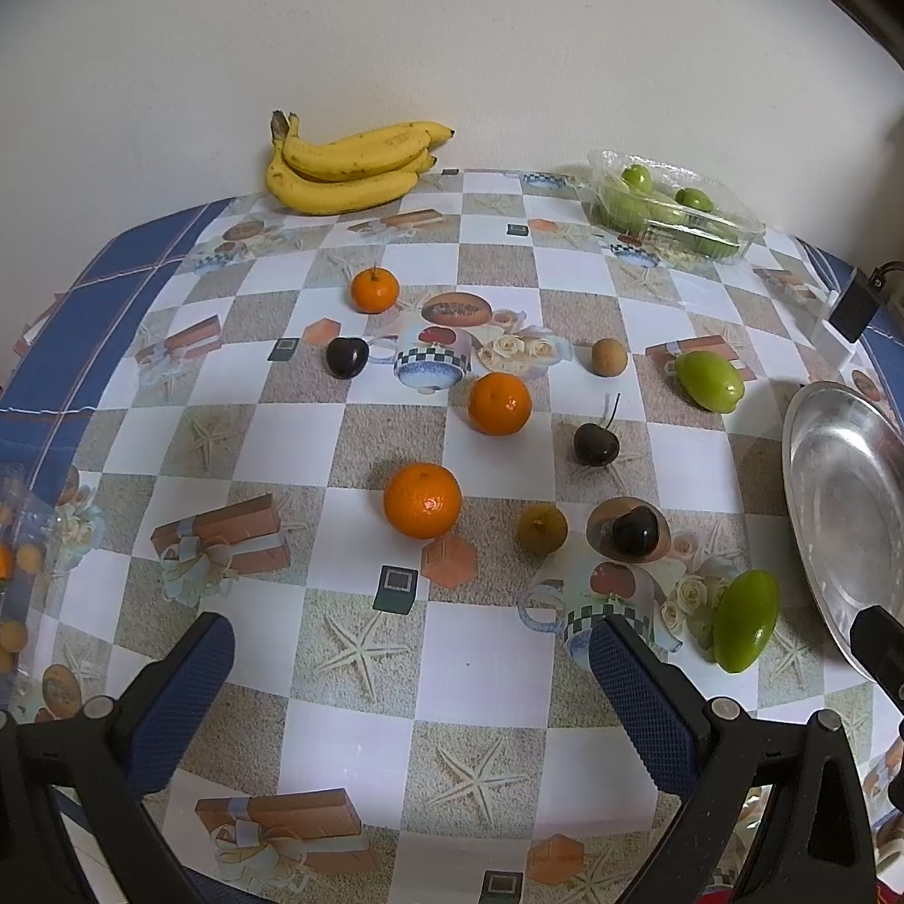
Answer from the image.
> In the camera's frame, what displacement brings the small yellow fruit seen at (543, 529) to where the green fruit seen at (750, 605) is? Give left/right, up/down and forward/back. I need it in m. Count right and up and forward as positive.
+0.109, -0.040, -0.043
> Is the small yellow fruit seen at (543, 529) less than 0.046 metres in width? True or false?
True.
